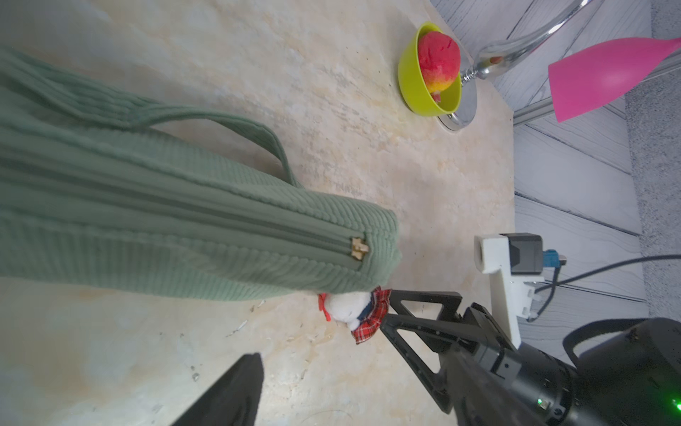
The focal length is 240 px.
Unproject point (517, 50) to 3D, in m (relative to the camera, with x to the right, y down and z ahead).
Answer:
(0.242, -0.236, 0.341)

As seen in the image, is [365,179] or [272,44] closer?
[272,44]

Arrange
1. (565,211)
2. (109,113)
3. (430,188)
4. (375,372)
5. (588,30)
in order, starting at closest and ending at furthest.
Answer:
(109,113), (375,372), (430,188), (588,30), (565,211)

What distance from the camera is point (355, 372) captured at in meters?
0.266

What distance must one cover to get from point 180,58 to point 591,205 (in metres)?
0.787

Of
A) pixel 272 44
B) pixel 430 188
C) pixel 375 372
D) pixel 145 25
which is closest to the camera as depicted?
pixel 145 25

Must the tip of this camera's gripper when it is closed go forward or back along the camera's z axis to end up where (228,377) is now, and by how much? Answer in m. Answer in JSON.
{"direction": "back", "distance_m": 0.018}

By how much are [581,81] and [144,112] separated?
0.498 meters

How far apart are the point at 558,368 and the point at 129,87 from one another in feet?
1.227

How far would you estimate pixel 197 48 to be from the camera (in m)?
0.190

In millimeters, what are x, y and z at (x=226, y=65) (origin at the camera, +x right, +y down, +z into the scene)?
(-104, -128, 204)

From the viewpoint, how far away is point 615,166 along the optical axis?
532 mm

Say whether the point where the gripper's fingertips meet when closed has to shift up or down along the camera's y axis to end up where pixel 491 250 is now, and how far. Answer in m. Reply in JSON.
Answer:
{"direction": "up", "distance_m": 0.032}

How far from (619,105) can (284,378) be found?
84.2 cm

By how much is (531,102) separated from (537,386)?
0.736m

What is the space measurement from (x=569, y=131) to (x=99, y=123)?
0.854 meters

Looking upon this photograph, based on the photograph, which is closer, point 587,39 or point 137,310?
point 137,310

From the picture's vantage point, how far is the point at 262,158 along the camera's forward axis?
0.218 metres

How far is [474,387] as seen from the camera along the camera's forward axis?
71 mm

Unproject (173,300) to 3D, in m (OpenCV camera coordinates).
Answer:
(-0.125, 0.050, 0.170)

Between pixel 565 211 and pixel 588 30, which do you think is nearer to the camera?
pixel 588 30

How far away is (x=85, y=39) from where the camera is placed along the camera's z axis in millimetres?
152

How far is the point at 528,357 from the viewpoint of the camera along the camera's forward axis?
0.626ft

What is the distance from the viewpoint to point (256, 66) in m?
0.220

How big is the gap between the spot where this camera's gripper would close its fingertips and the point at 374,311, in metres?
0.131

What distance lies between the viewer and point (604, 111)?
21.92 inches

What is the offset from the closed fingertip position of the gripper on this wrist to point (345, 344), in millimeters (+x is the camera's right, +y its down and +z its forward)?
(-3, 71, 165)
